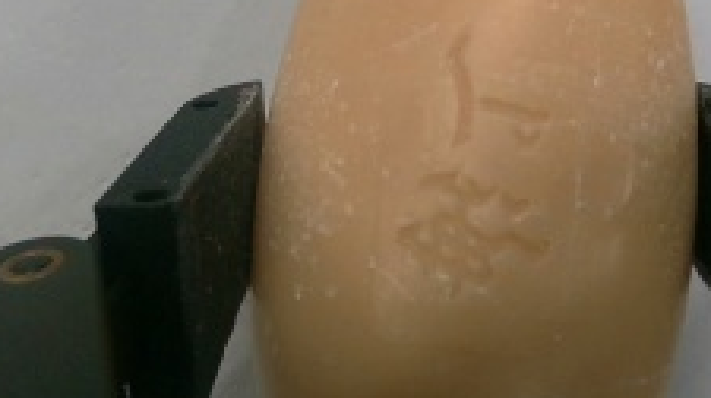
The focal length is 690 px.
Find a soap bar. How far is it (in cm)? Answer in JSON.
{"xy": [475, 219], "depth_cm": 7.8}
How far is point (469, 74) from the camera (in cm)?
8.2
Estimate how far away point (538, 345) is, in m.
0.078
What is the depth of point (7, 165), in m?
0.118
